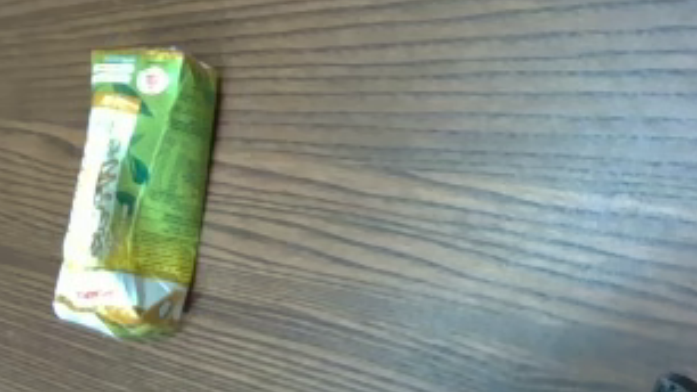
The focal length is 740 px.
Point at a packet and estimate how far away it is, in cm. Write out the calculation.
Location: (133, 235)
Opposite edges: (116, 335), (160, 49)
Apparent size = sqrt((160 - 116)^2 + (335 - 49)^2) = 289 px
Actual size: about 13.4 cm
Depth = focal length * actual size / apparent size = 740 * 13.4 / 289 = 34.3 cm
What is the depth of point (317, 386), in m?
0.334
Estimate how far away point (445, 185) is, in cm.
32.4
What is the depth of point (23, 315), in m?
0.410
